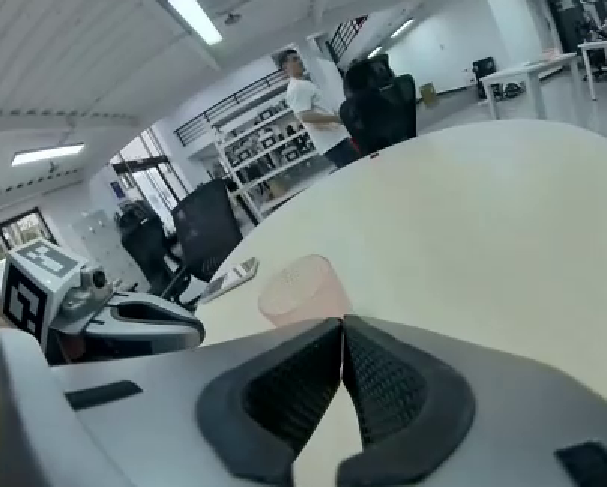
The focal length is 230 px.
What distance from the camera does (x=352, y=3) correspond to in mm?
2759

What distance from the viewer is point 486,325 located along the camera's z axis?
0.171m

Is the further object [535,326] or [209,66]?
[209,66]

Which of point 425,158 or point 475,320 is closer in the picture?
point 475,320

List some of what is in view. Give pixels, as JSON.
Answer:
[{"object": "cup", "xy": [302, 287]}]

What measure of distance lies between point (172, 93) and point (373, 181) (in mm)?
4745

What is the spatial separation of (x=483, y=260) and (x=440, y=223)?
11.6 centimetres

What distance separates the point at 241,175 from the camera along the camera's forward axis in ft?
13.391

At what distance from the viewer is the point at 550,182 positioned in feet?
0.718

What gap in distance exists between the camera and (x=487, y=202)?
0.291 meters

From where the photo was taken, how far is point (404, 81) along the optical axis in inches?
37.36

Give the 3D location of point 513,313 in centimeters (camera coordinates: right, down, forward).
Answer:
(19.1, 7.5, 15.9)

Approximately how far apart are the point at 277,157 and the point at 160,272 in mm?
2802

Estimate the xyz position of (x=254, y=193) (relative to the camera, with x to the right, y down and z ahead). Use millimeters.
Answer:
(-982, -975, 4450)

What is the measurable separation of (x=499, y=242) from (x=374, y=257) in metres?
0.189

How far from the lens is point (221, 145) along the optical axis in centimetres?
369.4

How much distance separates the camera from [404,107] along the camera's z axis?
3.354ft

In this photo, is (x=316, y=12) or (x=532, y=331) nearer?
(x=532, y=331)
